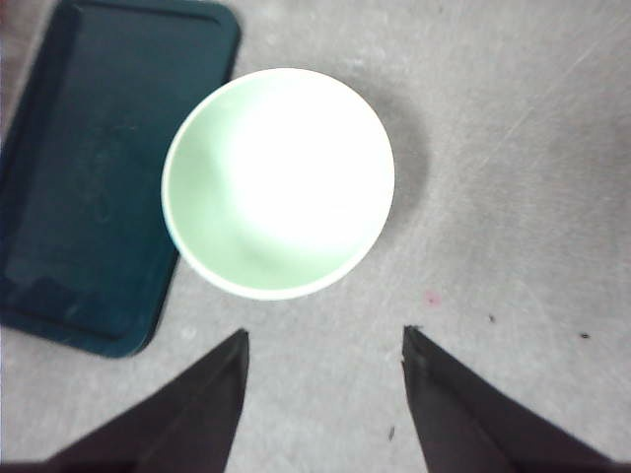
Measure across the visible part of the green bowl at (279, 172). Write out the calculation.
Actual size ≈ 14.1 cm
Edges: (278, 69), (278, 299)
Size in pixels = 299 - 69 = 230 px
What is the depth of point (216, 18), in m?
0.34
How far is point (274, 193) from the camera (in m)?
0.32
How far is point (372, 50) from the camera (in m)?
0.32
